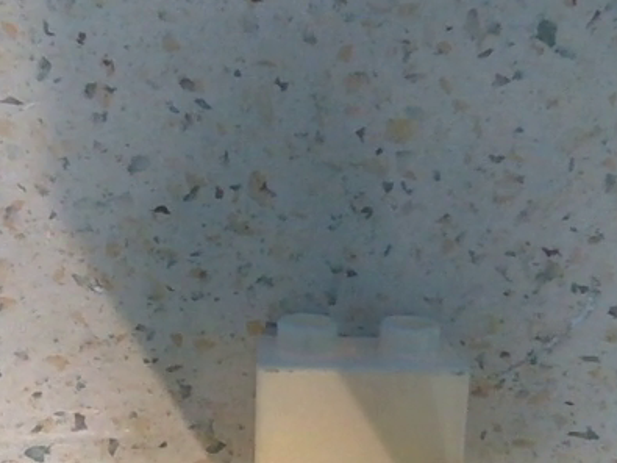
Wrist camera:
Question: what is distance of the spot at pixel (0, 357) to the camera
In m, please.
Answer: 0.102

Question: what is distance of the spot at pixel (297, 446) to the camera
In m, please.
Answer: 0.089

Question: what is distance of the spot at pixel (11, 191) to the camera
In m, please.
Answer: 0.099

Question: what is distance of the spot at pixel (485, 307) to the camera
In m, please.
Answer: 0.103

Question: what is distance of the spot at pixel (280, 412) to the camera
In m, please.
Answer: 0.088

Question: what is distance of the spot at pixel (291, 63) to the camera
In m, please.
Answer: 0.098

